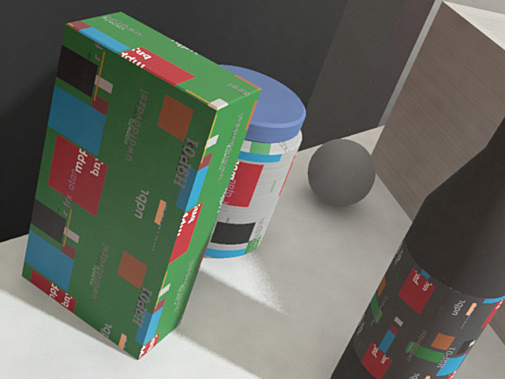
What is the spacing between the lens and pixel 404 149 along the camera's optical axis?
0.65m

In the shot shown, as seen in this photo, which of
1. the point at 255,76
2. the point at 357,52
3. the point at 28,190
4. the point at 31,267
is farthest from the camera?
the point at 357,52

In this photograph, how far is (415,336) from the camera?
1.220 ft

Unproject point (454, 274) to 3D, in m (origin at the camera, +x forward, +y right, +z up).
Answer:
(0.349, 0.099, -0.042)

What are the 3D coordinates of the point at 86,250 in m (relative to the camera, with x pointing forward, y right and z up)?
(0.394, -0.092, -0.034)

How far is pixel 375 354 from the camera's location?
0.39 m

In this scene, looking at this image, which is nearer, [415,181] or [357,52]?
[415,181]

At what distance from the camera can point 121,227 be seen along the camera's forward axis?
37.4cm

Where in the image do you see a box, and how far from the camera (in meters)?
[132, 177], 0.358 meters

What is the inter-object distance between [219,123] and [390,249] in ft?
0.97

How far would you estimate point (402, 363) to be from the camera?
381 mm

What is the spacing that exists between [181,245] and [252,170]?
4.12 inches

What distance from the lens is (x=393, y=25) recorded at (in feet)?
14.32

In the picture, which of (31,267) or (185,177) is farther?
(31,267)

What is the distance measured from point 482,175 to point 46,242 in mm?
242

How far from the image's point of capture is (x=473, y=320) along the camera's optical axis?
36.3 cm

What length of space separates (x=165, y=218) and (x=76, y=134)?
0.06 meters

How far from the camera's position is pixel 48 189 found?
0.39 meters
